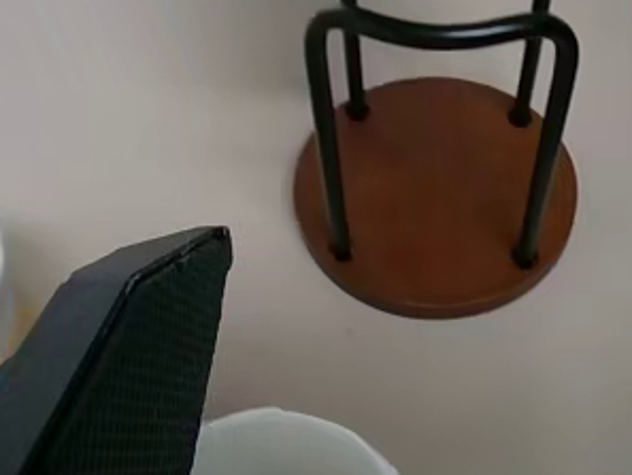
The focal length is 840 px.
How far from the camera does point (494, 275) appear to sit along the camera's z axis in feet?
0.953

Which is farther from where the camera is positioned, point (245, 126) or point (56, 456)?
point (245, 126)

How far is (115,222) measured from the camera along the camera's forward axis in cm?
32.3

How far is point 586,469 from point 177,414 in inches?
8.27

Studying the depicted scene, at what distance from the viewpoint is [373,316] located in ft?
0.961

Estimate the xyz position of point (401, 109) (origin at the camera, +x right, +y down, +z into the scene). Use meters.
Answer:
(0.034, -0.051, 0.332)

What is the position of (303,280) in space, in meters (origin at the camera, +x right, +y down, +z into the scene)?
(-0.004, 0.015, 0.302)

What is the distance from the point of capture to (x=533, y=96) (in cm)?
33.8

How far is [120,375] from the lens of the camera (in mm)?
73

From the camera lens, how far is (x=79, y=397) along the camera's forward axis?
0.067 m

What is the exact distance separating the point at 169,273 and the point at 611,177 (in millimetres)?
266

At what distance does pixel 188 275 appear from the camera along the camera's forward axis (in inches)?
3.54

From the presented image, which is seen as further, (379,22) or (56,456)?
(379,22)

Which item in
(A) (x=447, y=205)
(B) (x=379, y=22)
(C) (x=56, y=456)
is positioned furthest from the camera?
(A) (x=447, y=205)

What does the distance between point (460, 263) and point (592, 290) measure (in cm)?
4.9

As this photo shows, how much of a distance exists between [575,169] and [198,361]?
24.7 cm

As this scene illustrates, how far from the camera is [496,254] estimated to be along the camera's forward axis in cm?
29.4

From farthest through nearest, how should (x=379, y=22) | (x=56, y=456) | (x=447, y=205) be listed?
(x=447, y=205) > (x=379, y=22) > (x=56, y=456)

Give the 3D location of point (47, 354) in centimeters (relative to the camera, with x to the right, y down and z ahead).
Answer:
(-2.2, 0.9, 7.2)

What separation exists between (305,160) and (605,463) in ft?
0.501

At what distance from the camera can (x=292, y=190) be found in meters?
0.317

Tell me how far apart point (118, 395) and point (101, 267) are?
0.018 metres

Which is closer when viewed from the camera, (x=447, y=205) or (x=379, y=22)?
(x=379, y=22)
